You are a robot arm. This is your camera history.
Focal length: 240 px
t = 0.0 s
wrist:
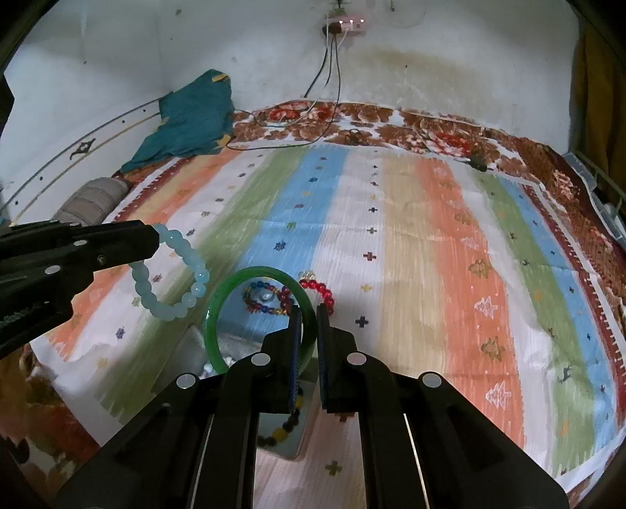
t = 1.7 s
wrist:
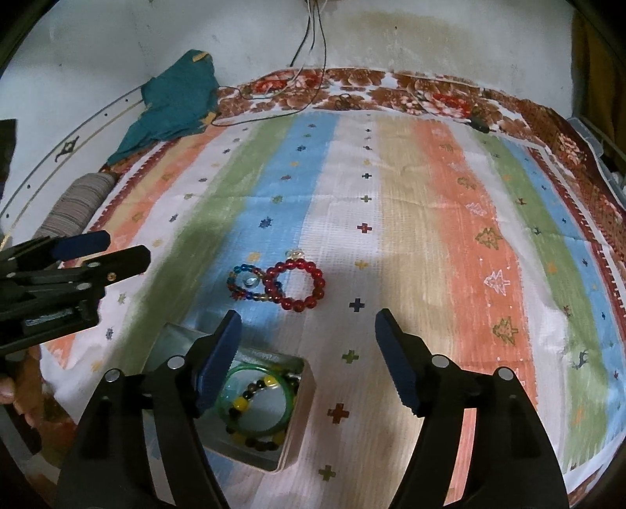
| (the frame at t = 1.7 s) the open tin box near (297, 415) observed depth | 14.2 centimetres |
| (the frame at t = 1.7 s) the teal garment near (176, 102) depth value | 67.1 centimetres |
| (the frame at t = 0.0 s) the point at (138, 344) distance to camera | 24.9 centimetres |
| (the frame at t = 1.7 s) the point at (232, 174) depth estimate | 44.9 centimetres |
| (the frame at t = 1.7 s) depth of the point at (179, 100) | 67.8 centimetres |
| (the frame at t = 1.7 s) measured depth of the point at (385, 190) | 36.0 centimetres |
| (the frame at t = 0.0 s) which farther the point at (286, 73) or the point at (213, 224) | The point at (286, 73) |
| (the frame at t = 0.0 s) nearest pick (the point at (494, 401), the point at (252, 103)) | The point at (494, 401) |
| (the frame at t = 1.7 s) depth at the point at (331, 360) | 21.7 centimetres |
